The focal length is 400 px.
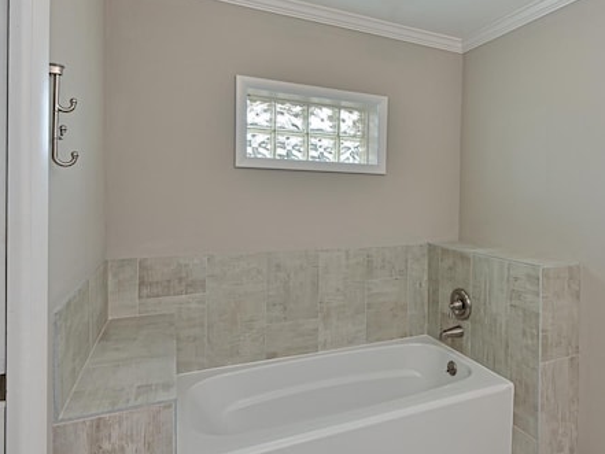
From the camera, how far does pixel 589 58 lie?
1911mm

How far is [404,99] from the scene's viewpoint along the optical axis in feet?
8.81

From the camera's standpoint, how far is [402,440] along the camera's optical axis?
1.72 meters

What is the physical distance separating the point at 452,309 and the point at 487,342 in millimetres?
317

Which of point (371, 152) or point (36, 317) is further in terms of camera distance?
point (371, 152)

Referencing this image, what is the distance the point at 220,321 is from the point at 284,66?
154 cm

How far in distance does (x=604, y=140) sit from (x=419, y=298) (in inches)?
56.8

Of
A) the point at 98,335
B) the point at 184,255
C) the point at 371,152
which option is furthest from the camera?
the point at 371,152

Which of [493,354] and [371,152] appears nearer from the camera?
[493,354]

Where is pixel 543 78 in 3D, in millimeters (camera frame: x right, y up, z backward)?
(1375, 840, -2165)

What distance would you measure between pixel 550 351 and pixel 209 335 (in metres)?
1.81

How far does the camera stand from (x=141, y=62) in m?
2.17

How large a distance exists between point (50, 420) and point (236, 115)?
1.68 m

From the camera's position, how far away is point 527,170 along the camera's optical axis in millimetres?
2261

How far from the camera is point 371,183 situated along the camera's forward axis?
2.62 meters

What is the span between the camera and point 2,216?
38.8 inches

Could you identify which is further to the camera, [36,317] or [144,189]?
[144,189]

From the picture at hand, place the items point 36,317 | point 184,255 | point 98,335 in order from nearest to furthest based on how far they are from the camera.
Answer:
point 36,317, point 98,335, point 184,255

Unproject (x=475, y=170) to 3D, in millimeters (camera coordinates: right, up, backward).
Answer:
(1219, 393, -2693)

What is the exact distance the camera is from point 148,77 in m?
2.18

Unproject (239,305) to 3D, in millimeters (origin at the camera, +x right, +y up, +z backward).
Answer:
(-358, -459, -2333)

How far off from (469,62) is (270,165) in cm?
164

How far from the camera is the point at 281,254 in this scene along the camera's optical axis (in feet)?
7.92
